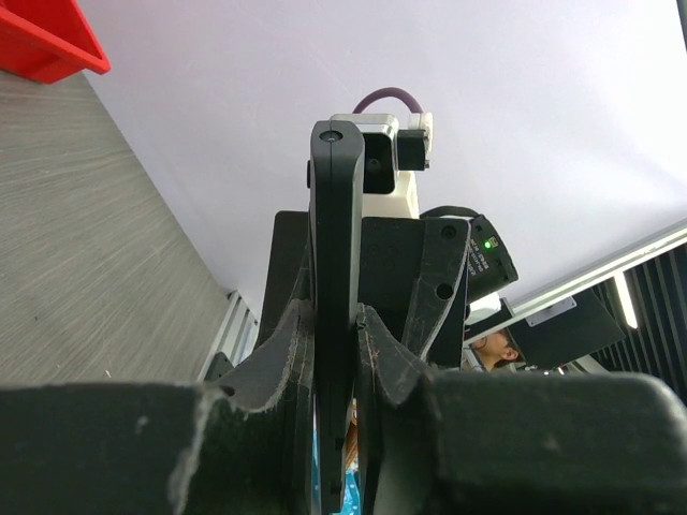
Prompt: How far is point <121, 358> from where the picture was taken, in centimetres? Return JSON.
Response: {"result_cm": 41.9}

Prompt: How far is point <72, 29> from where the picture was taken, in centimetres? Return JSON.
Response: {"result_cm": 51.1}

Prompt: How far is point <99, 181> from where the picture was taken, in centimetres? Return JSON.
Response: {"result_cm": 53.1}

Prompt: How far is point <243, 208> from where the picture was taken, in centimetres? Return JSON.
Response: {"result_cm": 74.6}

